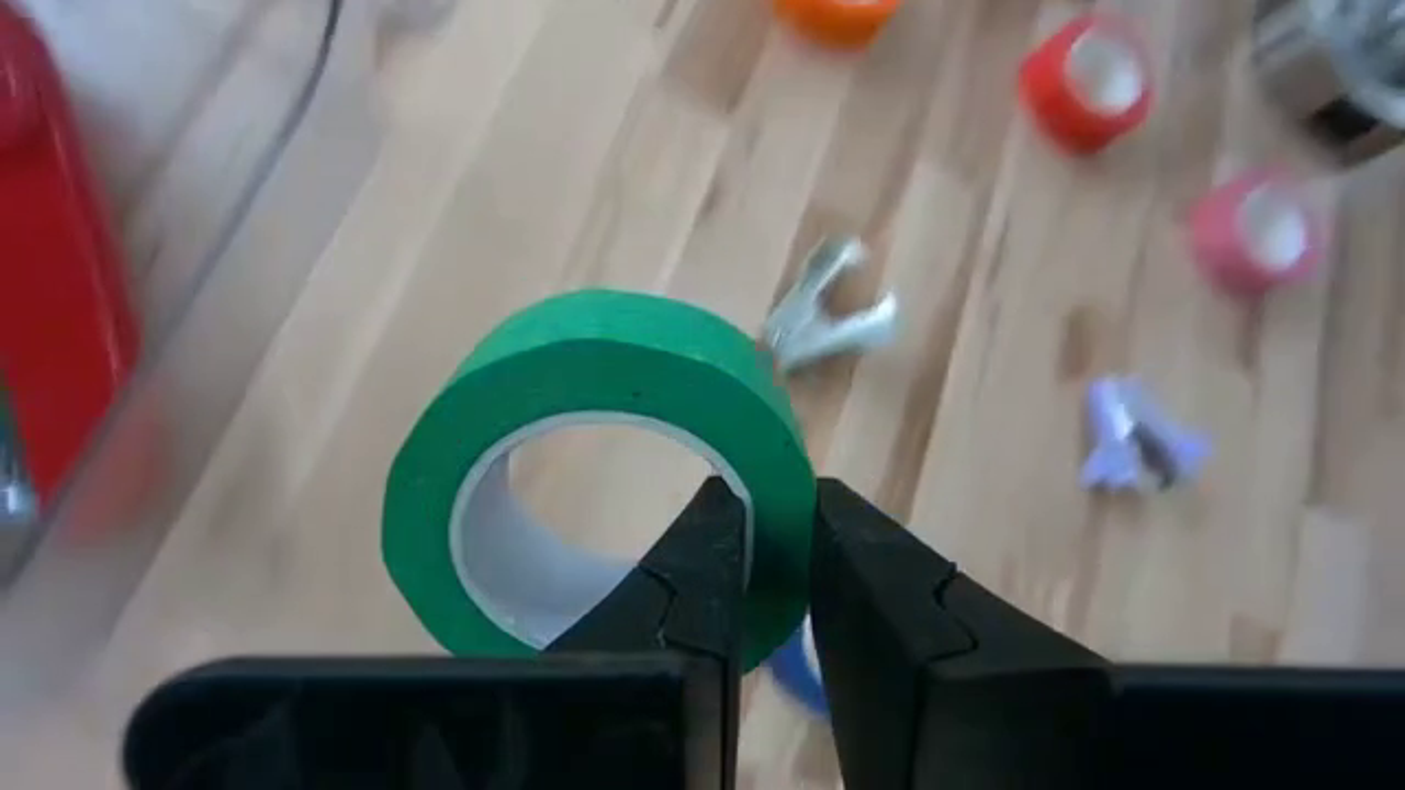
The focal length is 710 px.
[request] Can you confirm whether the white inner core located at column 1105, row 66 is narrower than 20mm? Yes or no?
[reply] No.
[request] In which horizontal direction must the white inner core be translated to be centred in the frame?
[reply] Left.
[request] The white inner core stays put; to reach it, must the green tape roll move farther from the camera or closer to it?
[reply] Farther.
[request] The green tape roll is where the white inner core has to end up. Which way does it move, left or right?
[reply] Left.
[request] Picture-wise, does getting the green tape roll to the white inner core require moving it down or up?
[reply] Up.
